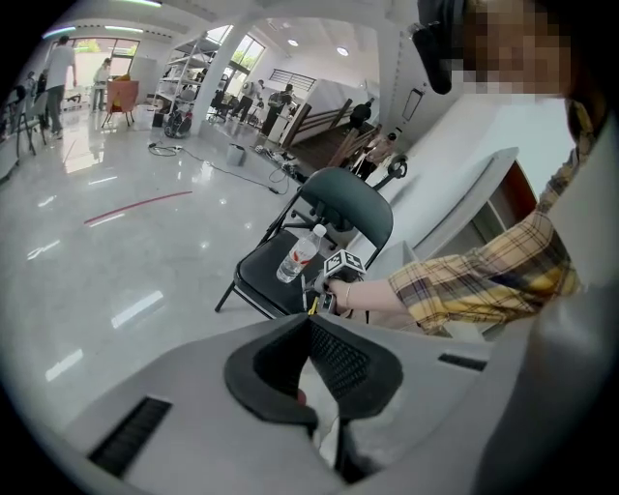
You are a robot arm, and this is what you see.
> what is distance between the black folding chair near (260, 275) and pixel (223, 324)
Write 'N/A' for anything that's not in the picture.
40.8 cm
